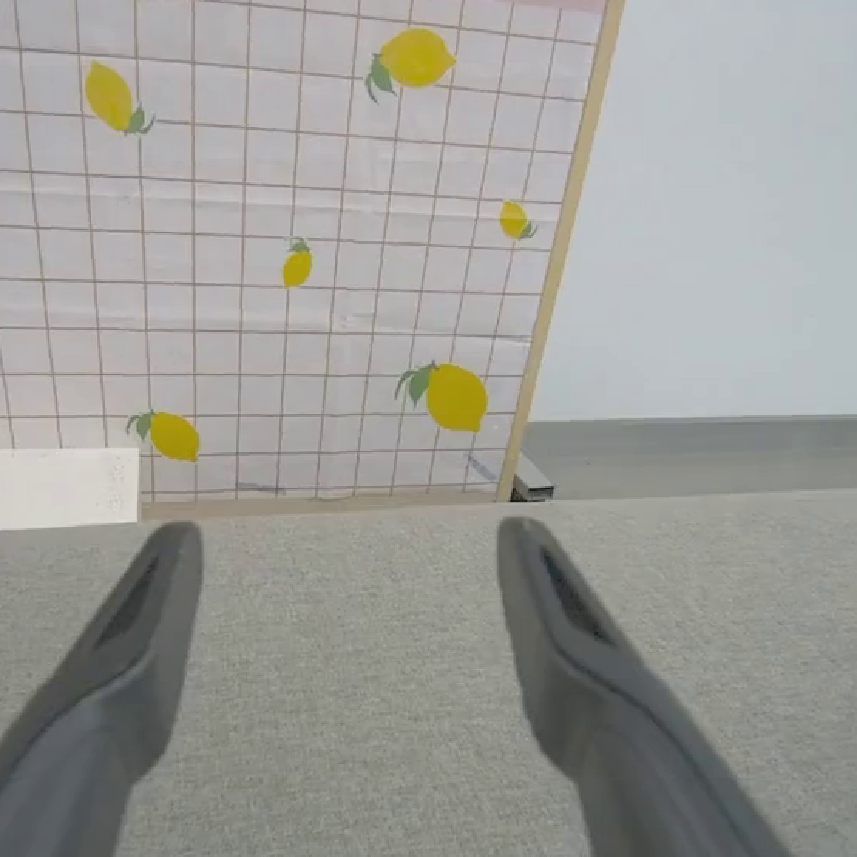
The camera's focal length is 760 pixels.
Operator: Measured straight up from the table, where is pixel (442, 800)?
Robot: 0.00 m.
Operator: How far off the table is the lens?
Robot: 0.20 m.
